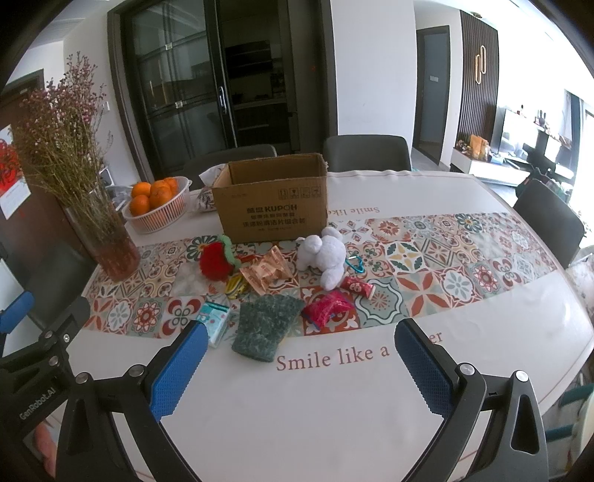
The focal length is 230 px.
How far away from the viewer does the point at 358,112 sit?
131.9 cm

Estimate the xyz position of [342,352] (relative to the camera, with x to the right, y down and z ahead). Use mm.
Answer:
(65, 149, 327)

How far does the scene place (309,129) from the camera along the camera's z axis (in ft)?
5.31

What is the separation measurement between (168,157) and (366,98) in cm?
156.7

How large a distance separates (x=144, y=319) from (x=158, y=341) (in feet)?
0.24

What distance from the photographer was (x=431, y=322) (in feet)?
1.12

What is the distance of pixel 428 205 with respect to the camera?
0.60m

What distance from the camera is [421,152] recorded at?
3020 mm

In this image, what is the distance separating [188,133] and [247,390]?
177.2 cm

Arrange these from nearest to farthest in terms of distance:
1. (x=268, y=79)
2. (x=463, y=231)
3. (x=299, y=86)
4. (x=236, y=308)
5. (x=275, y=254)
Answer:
1. (x=236, y=308)
2. (x=275, y=254)
3. (x=463, y=231)
4. (x=299, y=86)
5. (x=268, y=79)

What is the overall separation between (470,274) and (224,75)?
1728mm

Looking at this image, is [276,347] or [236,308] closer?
[276,347]

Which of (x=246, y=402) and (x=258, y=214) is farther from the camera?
(x=258, y=214)

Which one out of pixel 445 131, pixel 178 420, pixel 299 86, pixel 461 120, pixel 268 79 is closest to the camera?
pixel 178 420

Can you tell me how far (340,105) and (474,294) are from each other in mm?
1422

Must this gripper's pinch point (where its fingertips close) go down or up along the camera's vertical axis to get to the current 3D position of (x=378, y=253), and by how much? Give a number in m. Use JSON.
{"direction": "up", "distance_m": 0.041}

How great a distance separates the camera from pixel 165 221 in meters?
0.61

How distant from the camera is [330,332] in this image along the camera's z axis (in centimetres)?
35.4

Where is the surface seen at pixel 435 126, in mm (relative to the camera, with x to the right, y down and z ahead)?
(1927, -1840, 2466)

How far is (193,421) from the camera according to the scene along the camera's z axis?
250 millimetres

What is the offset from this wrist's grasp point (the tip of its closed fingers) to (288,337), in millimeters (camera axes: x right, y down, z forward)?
(-21, 96, 224)

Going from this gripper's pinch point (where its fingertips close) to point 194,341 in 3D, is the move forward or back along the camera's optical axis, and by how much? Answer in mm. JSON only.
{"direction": "back", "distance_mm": 34}

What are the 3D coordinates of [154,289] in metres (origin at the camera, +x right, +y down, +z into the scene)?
(-0.334, 0.077, 0.445)

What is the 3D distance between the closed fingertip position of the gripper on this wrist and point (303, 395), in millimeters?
224

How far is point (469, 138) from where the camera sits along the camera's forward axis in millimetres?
1992

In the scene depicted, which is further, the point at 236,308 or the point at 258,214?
the point at 258,214

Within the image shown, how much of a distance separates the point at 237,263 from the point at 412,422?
42.7 cm
